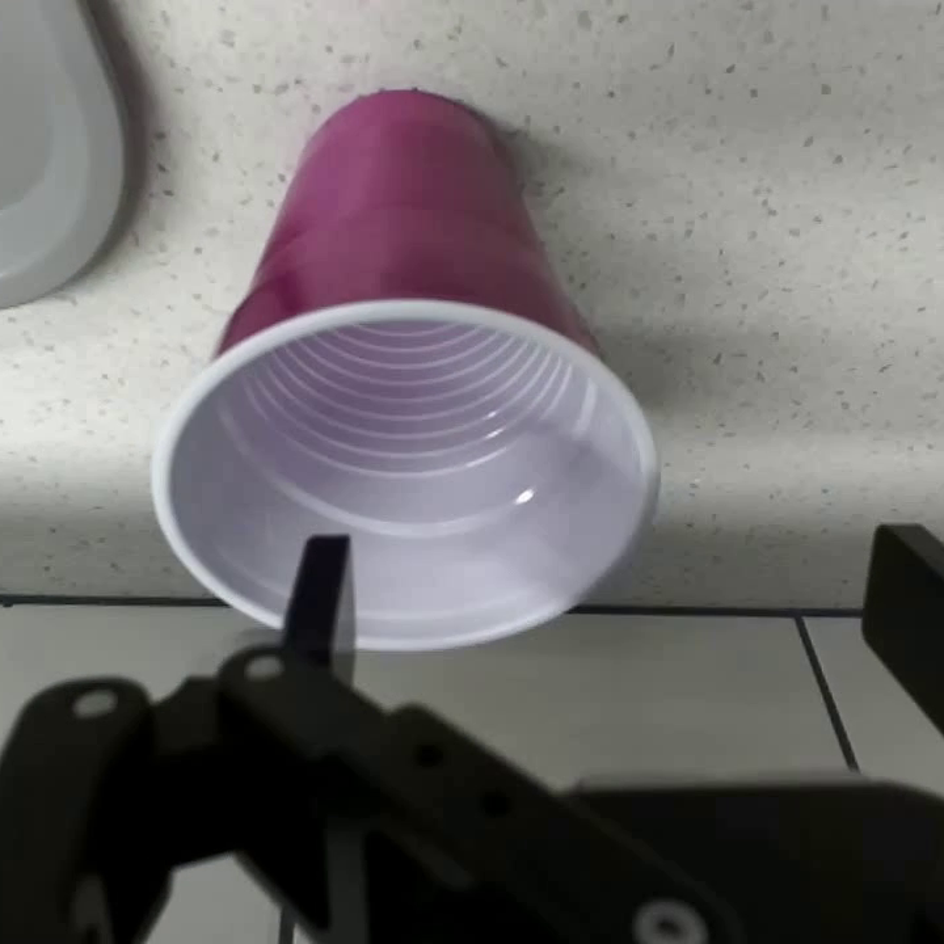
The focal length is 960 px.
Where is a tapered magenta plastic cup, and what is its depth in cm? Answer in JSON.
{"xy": [407, 414], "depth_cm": 23.1}
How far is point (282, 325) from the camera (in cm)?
14.8
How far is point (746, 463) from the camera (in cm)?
33.9
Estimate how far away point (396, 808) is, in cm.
8.6
